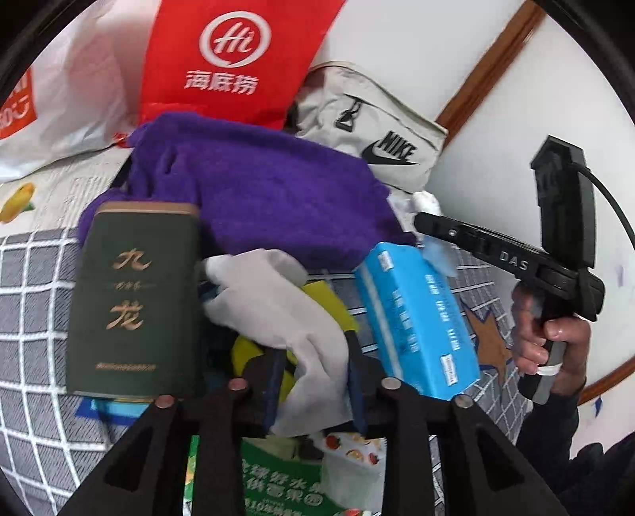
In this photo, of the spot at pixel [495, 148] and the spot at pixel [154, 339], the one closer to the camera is the spot at pixel [154, 339].
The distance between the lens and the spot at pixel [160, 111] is 22.9 centimeters.
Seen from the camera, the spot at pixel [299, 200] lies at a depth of 28.9 centimeters.
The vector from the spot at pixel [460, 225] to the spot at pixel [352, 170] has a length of 24.3 centimeters.
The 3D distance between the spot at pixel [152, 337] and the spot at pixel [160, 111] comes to 31.8 centimeters.
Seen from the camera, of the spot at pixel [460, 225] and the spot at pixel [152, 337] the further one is the spot at pixel [460, 225].
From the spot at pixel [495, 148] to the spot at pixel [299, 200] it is 59.6 centimeters.
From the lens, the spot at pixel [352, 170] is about 36.3 centimeters away.
